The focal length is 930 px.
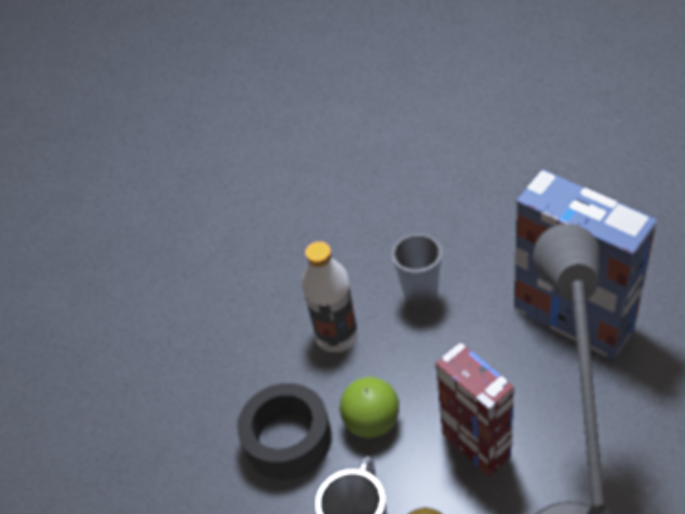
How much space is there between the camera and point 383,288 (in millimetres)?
1335

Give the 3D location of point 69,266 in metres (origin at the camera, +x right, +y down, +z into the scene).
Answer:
(-0.403, 0.015, 1.438)

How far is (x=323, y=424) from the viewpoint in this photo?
1147 millimetres

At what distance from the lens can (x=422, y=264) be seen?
129.2 cm

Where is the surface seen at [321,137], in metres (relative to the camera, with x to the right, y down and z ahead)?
(-0.033, -0.197, 1.558)

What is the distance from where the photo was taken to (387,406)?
3.736 ft

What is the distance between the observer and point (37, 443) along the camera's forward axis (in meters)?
1.242

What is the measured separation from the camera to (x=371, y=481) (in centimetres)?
103.6

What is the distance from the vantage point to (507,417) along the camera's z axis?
1050 mm

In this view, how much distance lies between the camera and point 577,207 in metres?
1.096

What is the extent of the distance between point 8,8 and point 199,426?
1.068 m
